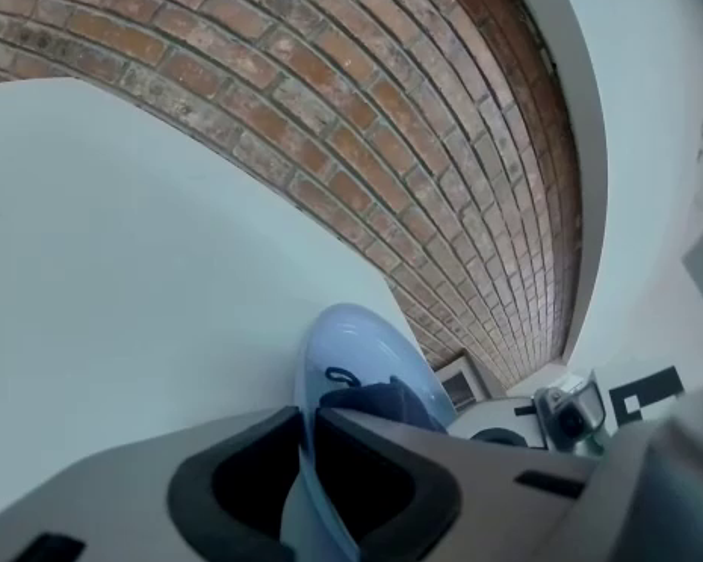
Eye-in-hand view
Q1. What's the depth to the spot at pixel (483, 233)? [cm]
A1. 65.0 cm

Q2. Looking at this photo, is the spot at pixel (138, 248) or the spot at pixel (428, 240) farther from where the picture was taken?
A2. The spot at pixel (428, 240)

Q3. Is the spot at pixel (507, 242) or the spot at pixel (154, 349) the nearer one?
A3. The spot at pixel (154, 349)

